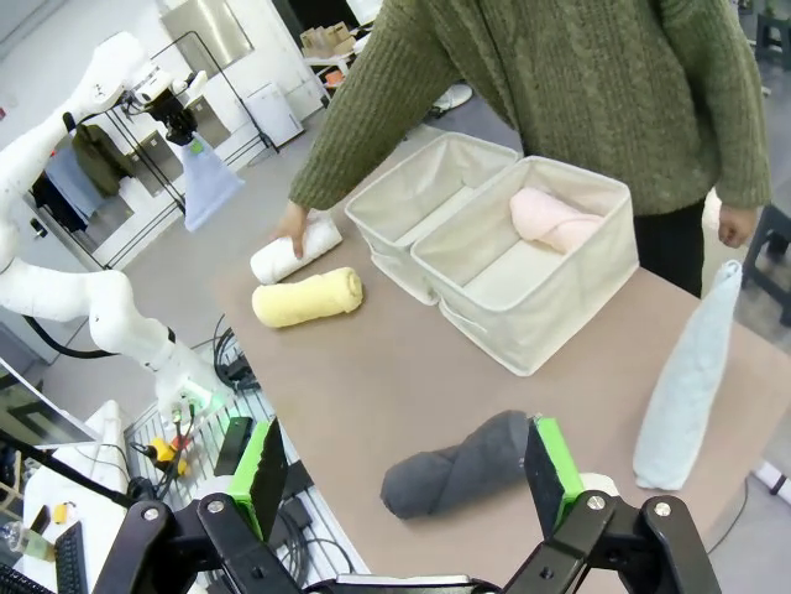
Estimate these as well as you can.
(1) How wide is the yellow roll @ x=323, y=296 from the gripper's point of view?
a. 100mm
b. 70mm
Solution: b.
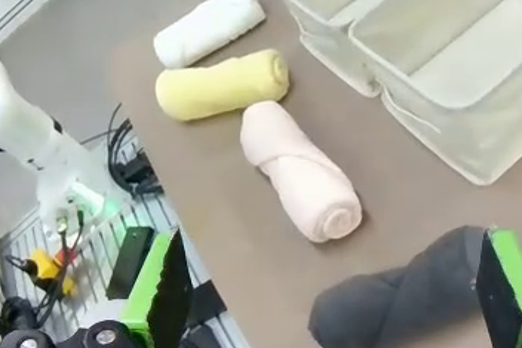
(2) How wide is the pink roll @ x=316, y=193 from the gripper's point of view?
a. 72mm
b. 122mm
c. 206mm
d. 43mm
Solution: a.
